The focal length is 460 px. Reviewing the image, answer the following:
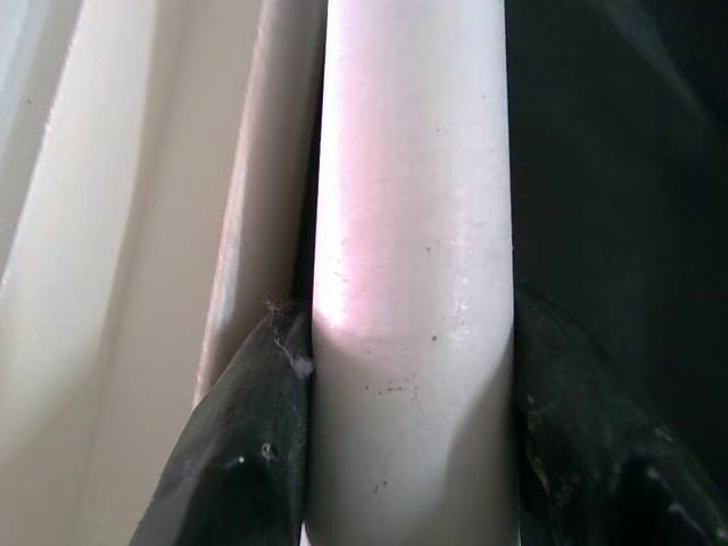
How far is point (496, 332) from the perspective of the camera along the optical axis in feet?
0.24

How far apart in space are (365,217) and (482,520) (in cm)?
4.8

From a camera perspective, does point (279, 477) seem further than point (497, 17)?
No

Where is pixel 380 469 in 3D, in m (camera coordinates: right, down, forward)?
(0.002, 0.030, 0.068)

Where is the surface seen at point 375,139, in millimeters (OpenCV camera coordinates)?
(2, -21, 76)

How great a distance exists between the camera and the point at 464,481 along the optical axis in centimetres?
6.8

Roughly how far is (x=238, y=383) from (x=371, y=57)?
57mm

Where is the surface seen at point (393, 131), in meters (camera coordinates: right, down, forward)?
(0.004, -0.022, 0.076)

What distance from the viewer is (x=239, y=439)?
2.37 inches

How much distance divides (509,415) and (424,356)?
1.7 cm

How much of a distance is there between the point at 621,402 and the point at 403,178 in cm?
4.4

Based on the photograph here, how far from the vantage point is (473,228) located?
74mm

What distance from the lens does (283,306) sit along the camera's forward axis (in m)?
0.09

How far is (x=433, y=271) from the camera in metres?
0.07

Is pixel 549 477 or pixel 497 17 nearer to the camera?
pixel 549 477

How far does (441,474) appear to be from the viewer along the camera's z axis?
0.222ft

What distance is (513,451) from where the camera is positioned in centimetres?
7.1

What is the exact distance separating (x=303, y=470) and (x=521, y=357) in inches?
1.49

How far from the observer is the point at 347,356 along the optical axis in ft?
0.24

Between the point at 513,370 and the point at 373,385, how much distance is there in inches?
0.89
